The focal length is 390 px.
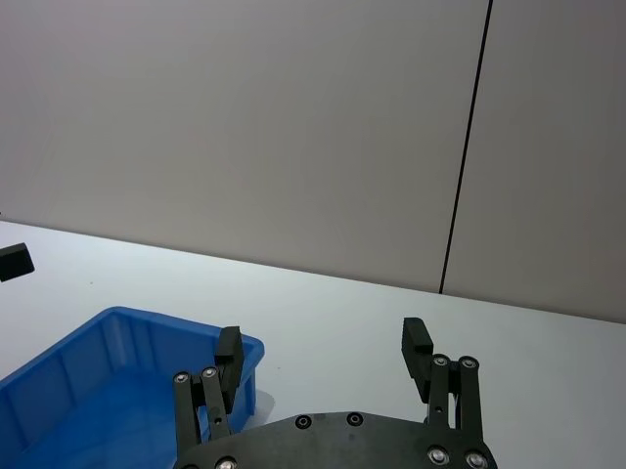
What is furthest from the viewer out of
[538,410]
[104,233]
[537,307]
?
[104,233]

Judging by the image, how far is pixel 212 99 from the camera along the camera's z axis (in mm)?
566

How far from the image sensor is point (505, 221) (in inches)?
19.88

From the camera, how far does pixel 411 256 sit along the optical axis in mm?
566

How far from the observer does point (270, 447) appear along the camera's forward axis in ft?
0.31

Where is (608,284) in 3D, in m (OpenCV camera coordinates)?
(0.384, 0.065, 0.493)

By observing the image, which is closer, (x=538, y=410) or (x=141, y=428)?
(x=141, y=428)

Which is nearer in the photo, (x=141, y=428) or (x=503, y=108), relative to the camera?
(x=141, y=428)

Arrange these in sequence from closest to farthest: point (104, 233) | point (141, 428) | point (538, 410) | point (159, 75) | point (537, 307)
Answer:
point (141, 428) < point (538, 410) < point (537, 307) < point (159, 75) < point (104, 233)

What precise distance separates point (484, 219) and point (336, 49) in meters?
0.29

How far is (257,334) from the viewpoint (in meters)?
0.48

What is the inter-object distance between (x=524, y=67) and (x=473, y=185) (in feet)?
0.48

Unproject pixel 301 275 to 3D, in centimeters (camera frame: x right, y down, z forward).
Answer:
(-1.5, 6.3, 60.6)

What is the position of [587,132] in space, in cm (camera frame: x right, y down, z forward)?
(31.6, -11.8, 43.7)

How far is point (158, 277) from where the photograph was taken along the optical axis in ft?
1.94

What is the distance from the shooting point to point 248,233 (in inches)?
24.88

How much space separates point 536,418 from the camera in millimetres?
372

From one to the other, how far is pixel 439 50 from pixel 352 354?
375mm

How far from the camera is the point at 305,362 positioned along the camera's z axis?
17.25 inches

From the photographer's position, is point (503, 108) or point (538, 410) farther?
point (503, 108)

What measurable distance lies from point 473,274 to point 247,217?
352 millimetres

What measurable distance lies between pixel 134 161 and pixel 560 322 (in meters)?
0.68

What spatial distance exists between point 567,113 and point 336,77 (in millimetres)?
277
